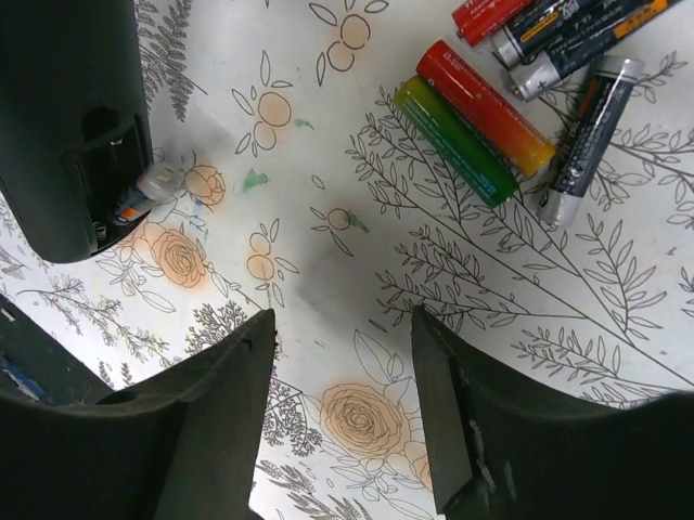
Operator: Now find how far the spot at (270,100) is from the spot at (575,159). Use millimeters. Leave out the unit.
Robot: 95
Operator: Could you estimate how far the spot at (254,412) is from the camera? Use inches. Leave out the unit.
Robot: 4.5
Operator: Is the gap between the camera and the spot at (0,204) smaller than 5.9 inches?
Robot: no
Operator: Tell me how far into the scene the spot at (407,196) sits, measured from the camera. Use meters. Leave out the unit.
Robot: 0.137
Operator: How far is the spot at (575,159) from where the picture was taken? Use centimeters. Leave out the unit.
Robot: 10.7
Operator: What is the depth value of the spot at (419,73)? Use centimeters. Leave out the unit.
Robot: 11.6
